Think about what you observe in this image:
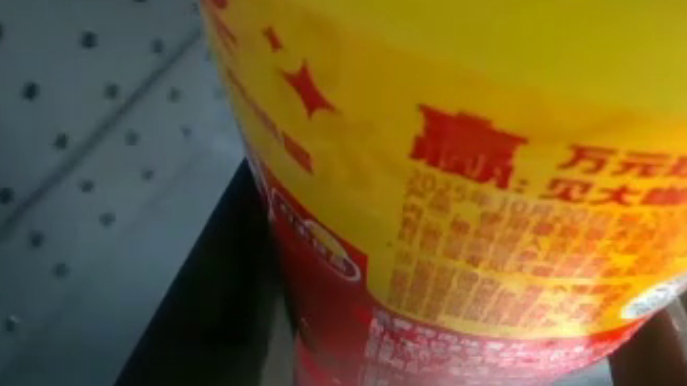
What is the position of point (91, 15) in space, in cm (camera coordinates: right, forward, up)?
(-7.9, 22.0, 5.6)

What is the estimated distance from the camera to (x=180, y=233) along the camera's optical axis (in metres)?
0.283

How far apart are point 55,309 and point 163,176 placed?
66 mm

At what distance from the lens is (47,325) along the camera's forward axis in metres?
0.261

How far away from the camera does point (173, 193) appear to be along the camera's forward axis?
29.3 cm

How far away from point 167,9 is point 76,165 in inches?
2.54

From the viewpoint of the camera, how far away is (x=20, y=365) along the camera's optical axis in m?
0.254

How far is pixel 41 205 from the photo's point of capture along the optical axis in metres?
0.237

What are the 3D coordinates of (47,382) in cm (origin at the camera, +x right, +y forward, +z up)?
(-10.4, 25.1, -6.7)

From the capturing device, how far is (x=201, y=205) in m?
0.290

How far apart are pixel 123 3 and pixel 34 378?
13.6 cm

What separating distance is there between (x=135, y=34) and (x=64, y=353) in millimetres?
117

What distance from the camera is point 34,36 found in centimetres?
20.5

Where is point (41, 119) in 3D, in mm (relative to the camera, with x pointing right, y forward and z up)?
(-95, 221, 23)

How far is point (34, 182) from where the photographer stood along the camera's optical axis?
0.756ft

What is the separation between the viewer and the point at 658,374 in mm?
84
